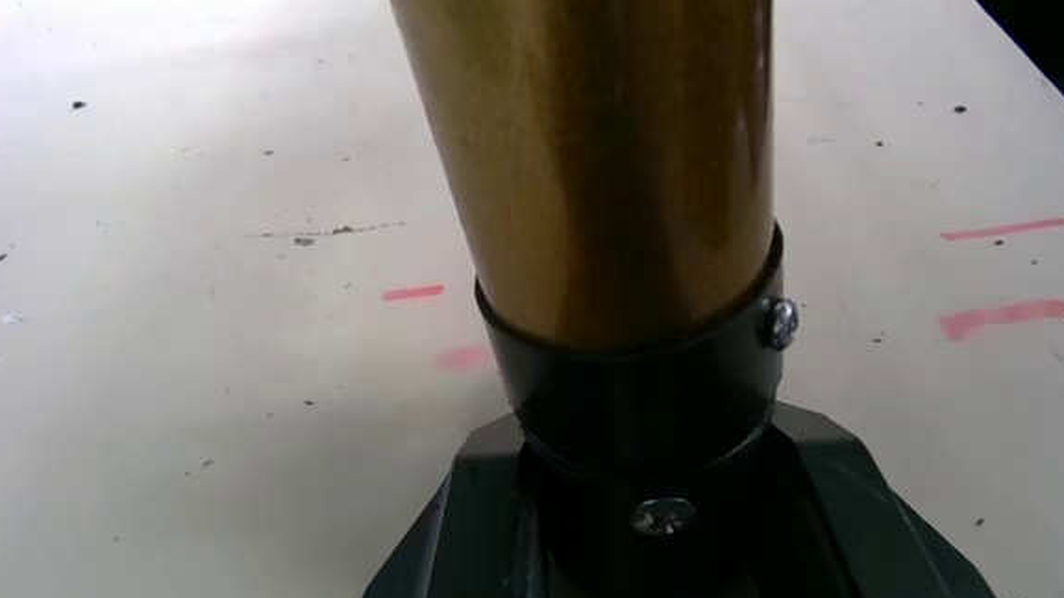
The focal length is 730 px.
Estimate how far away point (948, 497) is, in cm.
9.3
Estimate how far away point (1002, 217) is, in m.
0.129
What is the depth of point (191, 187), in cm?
15.5
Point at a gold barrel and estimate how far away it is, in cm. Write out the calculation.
Position in the image: (617, 215)
Edge pixels: (433, 130), (768, 128)
Size in pixels = sqrt((768 - 433)**2 + (130 - 128)**2) = 335 px
Physical size ~ 2.7 cm
Distance = focal length * physical size / size in pixels = 730 * 2.7 / 335 = 5.9 cm
